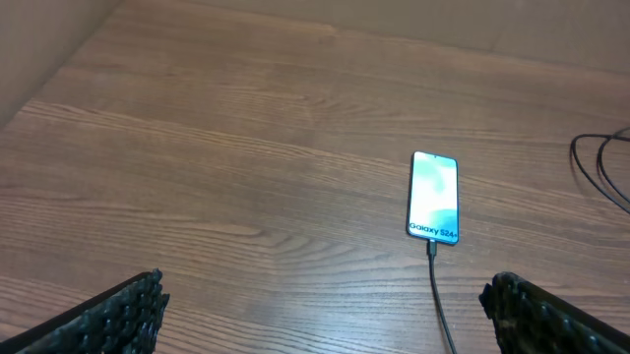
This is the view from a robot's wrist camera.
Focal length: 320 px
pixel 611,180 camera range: 55.6 cm
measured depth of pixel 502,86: 67.5 cm
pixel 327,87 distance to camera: 62.8 cm
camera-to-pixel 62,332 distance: 6.0 cm
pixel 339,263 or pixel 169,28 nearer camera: pixel 339,263
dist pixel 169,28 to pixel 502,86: 72.7 cm
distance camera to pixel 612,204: 52.8 cm
